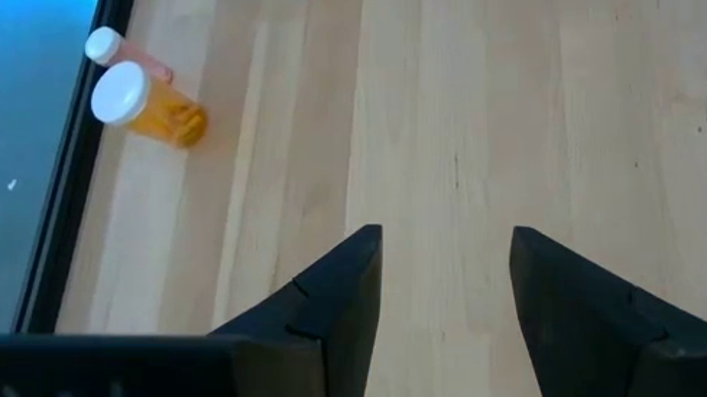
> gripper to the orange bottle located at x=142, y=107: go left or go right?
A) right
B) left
B
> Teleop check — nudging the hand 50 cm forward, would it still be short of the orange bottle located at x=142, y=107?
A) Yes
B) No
B
